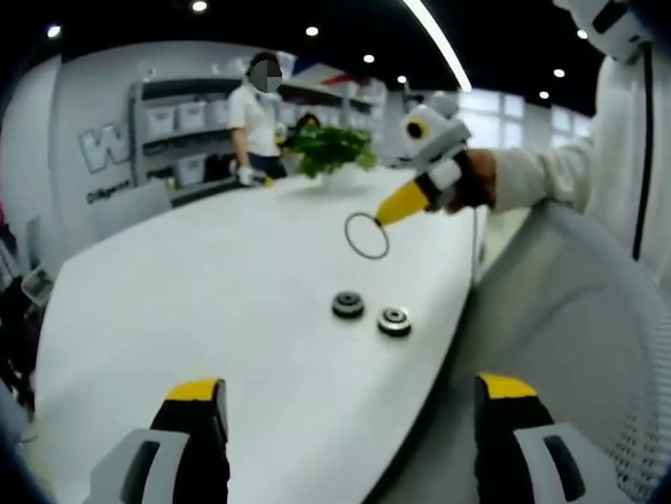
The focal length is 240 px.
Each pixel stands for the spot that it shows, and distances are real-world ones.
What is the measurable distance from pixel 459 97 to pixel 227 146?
4611mm

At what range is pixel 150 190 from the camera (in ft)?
3.125

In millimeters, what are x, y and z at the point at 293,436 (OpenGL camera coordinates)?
(-38, -157, -163)

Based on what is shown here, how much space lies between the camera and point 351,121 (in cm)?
363.7

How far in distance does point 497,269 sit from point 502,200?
11.3cm

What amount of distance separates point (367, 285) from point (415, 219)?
37.1 centimetres

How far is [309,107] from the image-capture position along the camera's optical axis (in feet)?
9.285

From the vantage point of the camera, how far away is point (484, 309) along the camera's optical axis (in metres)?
0.284

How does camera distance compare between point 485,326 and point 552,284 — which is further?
point 485,326

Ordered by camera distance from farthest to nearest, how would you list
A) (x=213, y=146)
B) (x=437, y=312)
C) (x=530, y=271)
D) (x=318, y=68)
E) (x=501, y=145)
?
(x=501, y=145) → (x=318, y=68) → (x=213, y=146) → (x=437, y=312) → (x=530, y=271)

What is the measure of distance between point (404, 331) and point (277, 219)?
0.526m

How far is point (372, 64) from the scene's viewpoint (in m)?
3.967

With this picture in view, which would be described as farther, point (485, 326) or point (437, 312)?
point (437, 312)

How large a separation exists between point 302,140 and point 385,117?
483.9 cm

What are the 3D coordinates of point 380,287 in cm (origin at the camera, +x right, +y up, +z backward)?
(6.9, -5.4, -36.9)

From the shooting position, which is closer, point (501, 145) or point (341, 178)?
point (341, 178)

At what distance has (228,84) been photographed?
6.294ft

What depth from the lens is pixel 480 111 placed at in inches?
149.10

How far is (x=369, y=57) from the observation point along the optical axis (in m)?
3.231

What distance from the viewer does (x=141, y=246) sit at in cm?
57.5

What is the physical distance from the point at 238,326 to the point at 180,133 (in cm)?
210.3

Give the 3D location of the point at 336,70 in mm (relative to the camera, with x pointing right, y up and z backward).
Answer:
(-15, 3221, -3456)

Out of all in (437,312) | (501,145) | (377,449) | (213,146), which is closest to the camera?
(377,449)
